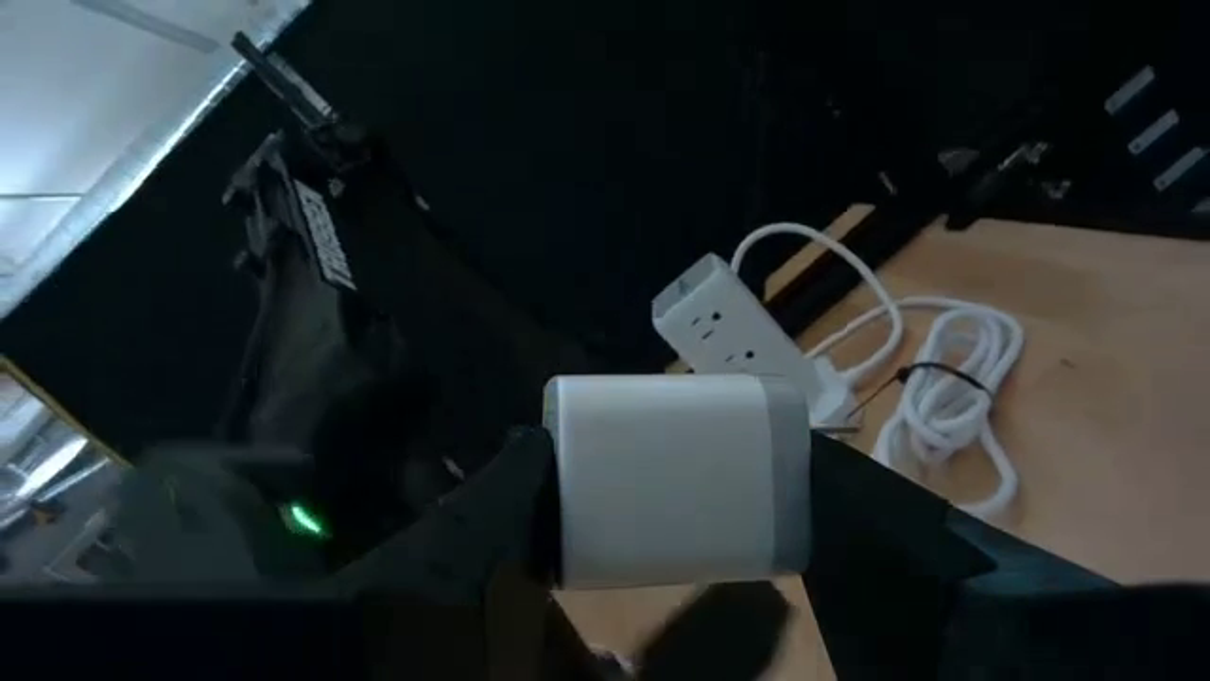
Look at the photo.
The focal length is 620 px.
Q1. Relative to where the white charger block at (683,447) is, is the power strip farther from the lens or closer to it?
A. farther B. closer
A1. A

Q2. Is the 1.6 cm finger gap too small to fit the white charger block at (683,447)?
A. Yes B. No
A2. A

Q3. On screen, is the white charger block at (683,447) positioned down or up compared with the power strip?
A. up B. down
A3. B

